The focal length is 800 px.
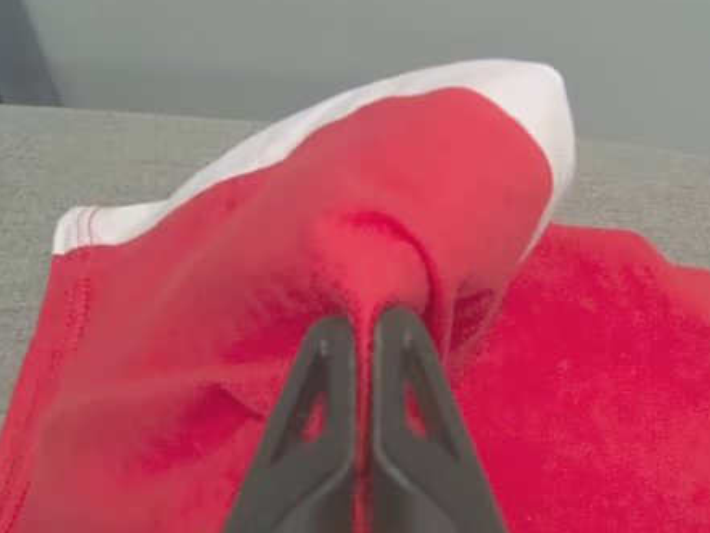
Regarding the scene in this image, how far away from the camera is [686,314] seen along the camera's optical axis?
0.23 metres

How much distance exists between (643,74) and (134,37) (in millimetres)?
392

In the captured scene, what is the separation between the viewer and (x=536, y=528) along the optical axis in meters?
0.20

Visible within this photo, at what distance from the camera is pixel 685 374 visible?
0.734ft

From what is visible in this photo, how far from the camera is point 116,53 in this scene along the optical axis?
63.0 centimetres

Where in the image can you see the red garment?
[316, 248]

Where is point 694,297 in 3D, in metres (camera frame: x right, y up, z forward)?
(0.099, -0.009, 0.232)

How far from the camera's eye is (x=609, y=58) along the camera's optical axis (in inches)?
23.32

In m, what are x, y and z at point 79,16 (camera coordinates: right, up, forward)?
(-0.211, 0.191, 0.601)

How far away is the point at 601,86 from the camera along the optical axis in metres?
0.61

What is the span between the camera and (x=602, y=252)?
0.23 m

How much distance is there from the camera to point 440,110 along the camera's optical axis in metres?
0.15
